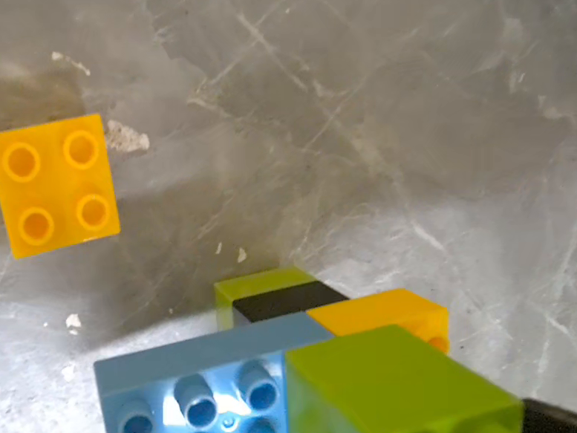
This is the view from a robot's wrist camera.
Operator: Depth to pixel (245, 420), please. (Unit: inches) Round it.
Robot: Approx. 5 inches
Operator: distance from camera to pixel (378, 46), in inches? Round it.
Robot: Approx. 8 inches
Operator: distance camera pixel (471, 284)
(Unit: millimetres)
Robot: Approx. 251 millimetres
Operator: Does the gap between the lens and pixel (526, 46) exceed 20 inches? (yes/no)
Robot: No
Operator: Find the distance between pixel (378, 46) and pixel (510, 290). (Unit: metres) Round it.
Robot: Approx. 0.13 metres
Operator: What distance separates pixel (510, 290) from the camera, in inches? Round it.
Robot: Approx. 10 inches
